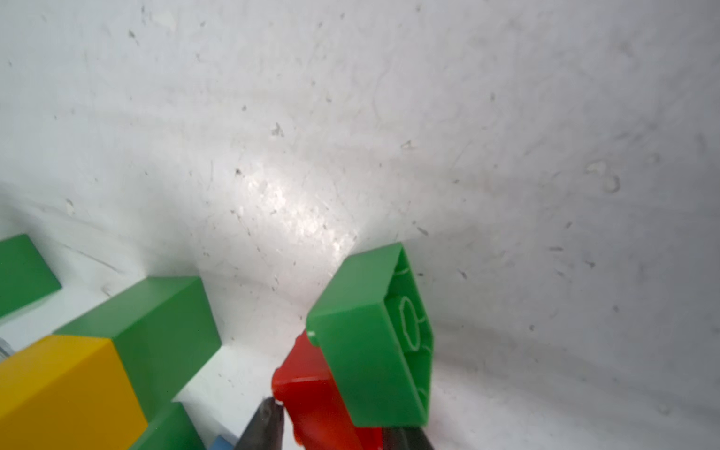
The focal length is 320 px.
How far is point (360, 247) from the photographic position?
9.9 centimetres

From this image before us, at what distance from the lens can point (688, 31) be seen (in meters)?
0.07

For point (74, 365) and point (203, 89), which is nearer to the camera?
point (74, 365)

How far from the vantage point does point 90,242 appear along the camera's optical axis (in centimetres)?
13.1

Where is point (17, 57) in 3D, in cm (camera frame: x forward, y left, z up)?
(11.1, 13.2, 6.0)

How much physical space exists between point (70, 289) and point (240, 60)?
14.5 centimetres

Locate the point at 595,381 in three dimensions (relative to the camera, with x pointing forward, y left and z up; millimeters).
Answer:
(94, -65, -41)

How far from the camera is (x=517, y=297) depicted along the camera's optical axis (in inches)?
3.63

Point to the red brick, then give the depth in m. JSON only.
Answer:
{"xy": [322, 440], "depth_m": 0.084}

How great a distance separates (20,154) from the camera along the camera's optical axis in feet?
0.42

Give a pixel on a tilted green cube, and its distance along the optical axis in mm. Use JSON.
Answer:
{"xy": [367, 342], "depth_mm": 69}

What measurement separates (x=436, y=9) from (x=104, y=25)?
0.343ft

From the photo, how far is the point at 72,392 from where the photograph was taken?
7.5cm

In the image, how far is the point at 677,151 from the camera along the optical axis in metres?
0.07

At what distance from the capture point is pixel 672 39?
7.0 centimetres

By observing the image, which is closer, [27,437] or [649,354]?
[27,437]

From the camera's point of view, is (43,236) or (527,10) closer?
(527,10)

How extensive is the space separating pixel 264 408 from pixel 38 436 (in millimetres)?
53

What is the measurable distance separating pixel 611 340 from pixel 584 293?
14 mm
